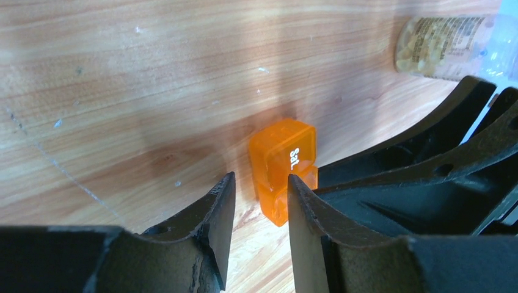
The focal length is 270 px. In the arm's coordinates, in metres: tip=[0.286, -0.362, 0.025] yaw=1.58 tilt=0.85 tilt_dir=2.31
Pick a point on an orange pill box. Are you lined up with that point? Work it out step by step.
Orange pill box: at (283, 144)
Spot straight below the gripper: (261, 179)
Gap right in the picture ≈ 0.009 m
Gap up in the picture ≈ 0.020 m
Picture right, in the arm's axes = (cos(yaw), sin(yaw)) = (cos(1.58), sin(1.58)) = (-0.009, 1.000)
Picture up, in the arm's axes = (-sin(yaw), cos(yaw)) = (-1.000, -0.009)
Move = gap right · picture right + gap up · picture up = 0.009 · (-0.009, 1.000) + 0.020 · (-1.000, -0.009) = (-0.020, 0.009) m
Target = tip + move = (0.286, -0.362) + (-0.020, 0.009) = (0.266, -0.353) m
Distance to move = √((-0.020)² + 0.009²) = 0.022 m
Lined up (within 0.02 m)? 0.022 ≥ 0.02, so no
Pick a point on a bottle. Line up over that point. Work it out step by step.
Bottle: at (452, 47)
Spot straight below the gripper: (261, 179)
Gap right in the picture ≈ 0.169 m
Gap up in the picture ≈ 0.072 m
Picture right, in the arm's axes = (cos(yaw), sin(yaw)) = (cos(1.58), sin(1.58)) = (-0.009, 1.000)
Picture up, in the arm's axes = (-sin(yaw), cos(yaw)) = (-1.000, -0.009)
Move = gap right · picture right + gap up · picture up = 0.169 · (-0.009, 1.000) + 0.072 · (-1.000, -0.009) = (-0.074, 0.168) m
Target = tip + move = (0.286, -0.362) + (-0.074, 0.168) = (0.212, -0.194) m
Distance to move = √((-0.074)² + 0.168²) = 0.184 m
Lined up to begin with (within 0.02 m)? 0.184 ≥ 0.02, so no
